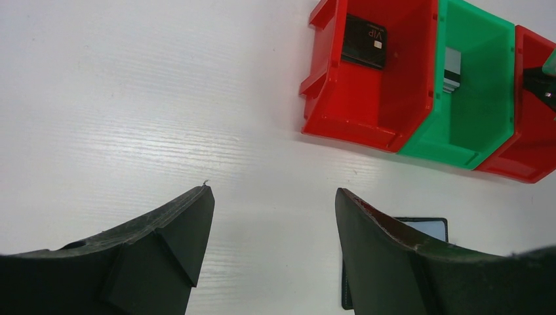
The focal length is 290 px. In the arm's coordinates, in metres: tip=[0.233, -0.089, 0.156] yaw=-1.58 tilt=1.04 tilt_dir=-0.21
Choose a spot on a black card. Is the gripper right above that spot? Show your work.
Black card: at (364, 50)
Where the gripper would land: (232, 193)
Offset right in the image ≈ 0.157 m
Offset up in the image ≈ 0.176 m
Image right, in the arm's axes = (cos(yaw), sin(yaw)) = (cos(-1.58), sin(-1.58)) = (-0.009, -1.000)
Image up, in the arm's axes = (-sin(yaw), cos(yaw)) = (1.000, -0.009)
Move = offset right × image right + offset up × image up = 0.157 × (-0.009, -1.000) + 0.176 × (1.000, -0.009) = (0.175, -0.159) m
Goal = tip + move = (0.233, -0.089) + (0.175, -0.159) = (0.408, -0.248) m
Distance to move = √(0.175² + (-0.159)²) = 0.236 m
Lined up (within 0.02 m)? 0.236 ≥ 0.02, so no
